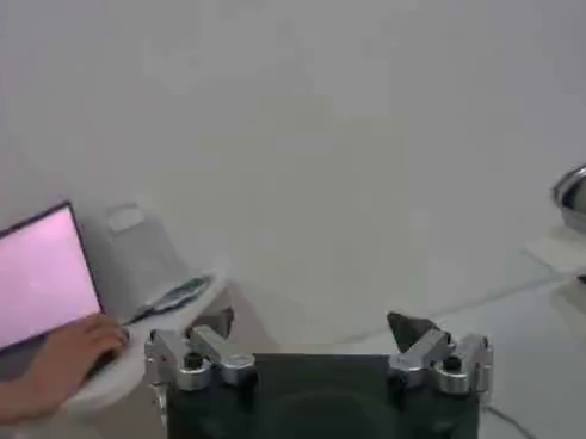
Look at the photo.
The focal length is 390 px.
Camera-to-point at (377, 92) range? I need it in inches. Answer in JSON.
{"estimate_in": 25.0}
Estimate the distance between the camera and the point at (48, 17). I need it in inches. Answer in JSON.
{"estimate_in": 28.2}
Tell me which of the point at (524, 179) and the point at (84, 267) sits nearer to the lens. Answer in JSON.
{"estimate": "point at (524, 179)"}
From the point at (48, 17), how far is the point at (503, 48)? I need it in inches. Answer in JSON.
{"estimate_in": 30.9}
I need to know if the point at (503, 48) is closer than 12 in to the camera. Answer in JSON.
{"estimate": false}
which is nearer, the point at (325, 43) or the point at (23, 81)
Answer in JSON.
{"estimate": "point at (325, 43)"}
